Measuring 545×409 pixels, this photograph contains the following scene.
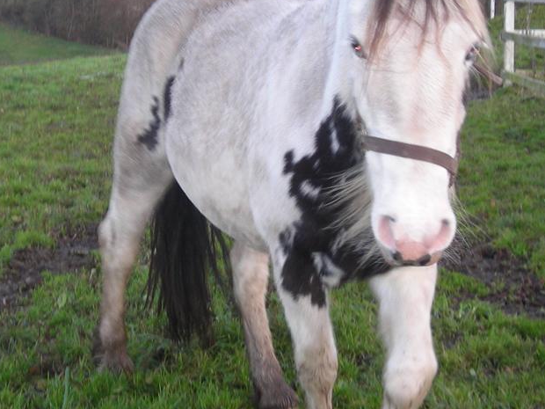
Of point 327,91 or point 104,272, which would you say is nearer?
point 327,91

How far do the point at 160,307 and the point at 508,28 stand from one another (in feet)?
34.7

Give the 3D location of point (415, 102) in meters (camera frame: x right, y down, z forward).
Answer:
(0.39, -0.28, 1.98)

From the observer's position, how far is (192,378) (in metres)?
3.72

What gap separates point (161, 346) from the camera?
402 centimetres

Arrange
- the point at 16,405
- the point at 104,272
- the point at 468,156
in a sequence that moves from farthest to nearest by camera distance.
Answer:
the point at 468,156
the point at 104,272
the point at 16,405

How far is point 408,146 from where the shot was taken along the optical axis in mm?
1947

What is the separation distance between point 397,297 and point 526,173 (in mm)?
5178

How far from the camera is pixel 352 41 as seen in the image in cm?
208

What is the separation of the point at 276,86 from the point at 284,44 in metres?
0.25

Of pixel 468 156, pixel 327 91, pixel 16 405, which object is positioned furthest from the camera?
pixel 468 156

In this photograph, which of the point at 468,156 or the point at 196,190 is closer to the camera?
the point at 196,190

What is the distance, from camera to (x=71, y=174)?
24.7ft

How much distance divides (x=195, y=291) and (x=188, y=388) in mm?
565

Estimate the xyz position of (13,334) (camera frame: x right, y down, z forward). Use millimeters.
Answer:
(-1522, 764, 4126)

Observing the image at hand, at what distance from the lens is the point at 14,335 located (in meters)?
4.12

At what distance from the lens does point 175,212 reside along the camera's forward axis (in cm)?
404

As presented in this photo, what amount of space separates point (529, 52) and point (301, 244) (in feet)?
42.5

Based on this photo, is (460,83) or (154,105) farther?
(154,105)

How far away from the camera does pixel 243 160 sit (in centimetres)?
299

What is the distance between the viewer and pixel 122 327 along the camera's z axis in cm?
390

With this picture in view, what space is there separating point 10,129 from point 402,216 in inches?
341

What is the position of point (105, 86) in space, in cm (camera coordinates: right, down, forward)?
(-310, -219, 1299)
